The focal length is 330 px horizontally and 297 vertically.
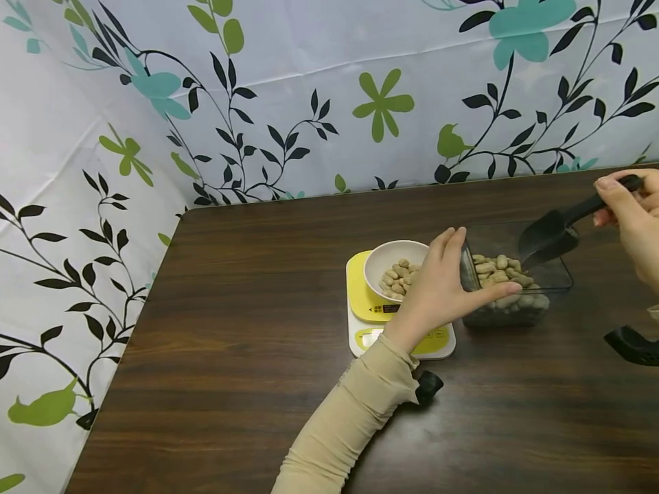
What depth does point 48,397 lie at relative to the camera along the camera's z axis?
44.4 centimetres

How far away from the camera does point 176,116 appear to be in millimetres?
576

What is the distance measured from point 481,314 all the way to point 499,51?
0.424 meters

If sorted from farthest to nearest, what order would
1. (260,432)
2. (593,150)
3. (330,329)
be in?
(593,150)
(330,329)
(260,432)

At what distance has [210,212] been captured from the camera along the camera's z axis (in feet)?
2.494

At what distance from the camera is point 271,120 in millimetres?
570

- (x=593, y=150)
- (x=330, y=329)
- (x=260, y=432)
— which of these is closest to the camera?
(x=260, y=432)

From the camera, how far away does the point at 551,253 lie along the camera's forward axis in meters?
0.365

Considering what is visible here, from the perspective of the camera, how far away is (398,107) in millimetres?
566

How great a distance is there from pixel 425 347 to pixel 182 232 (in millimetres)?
553

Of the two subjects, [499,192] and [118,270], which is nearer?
[118,270]

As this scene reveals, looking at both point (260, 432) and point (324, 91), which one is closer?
point (260, 432)

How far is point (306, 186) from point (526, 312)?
469mm

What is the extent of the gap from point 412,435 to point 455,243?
0.871 feet

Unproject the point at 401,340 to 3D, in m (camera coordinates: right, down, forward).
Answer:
(0.076, 0.108, 0.347)

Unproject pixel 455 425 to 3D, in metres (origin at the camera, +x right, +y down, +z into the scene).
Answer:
(0.154, 0.242, 0.408)

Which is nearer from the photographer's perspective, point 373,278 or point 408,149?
point 373,278

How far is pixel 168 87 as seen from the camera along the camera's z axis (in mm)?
530

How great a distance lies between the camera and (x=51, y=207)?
45.0cm

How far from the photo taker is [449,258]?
0.378 meters

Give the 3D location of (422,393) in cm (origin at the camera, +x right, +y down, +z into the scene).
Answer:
(10.7, 18.8, 38.4)

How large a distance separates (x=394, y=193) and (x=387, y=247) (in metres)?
0.217

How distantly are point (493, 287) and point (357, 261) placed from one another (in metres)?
0.237
